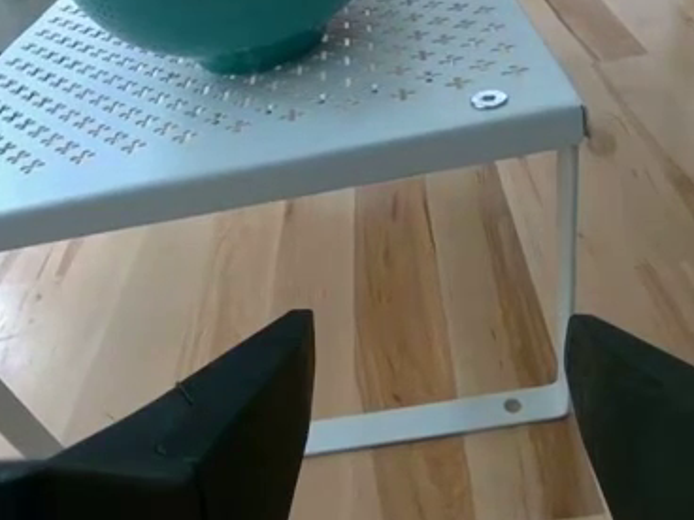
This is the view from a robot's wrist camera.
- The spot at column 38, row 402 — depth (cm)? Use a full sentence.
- In camera coordinates, the spot at column 38, row 402 has a depth of 30.8 cm.
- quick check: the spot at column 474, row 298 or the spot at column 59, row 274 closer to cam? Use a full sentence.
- In this photo, of the spot at column 474, row 298 and the spot at column 59, row 274, the one closer to the camera is the spot at column 474, row 298.
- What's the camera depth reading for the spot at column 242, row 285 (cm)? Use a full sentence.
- Looking through the camera, the spot at column 242, row 285 is about 33.8 cm away.
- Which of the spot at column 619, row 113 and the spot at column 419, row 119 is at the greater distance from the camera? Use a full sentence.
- Comparing the spot at column 419, row 119 and the spot at column 619, row 113, the more distant object is the spot at column 619, row 113.
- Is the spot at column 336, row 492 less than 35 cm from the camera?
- Yep
